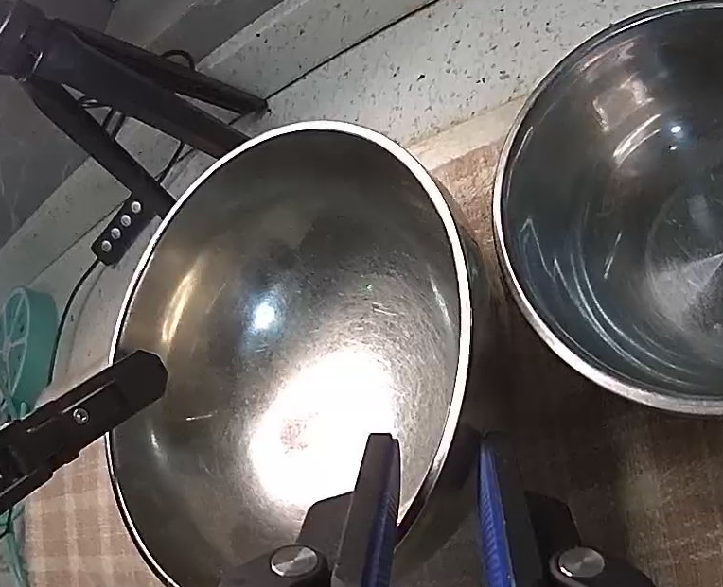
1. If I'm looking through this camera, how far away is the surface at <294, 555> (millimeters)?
Roughly 81 millimeters.
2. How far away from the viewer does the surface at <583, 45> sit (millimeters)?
Roughly 143 millimeters.
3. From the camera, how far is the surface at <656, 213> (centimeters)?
Roughly 15.2 centimeters.
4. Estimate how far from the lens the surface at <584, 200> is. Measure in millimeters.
Roughly 150 millimeters.
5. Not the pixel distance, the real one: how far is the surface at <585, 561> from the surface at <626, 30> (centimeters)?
Roughly 13.4 centimeters.
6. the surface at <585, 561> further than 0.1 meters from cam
Nope.
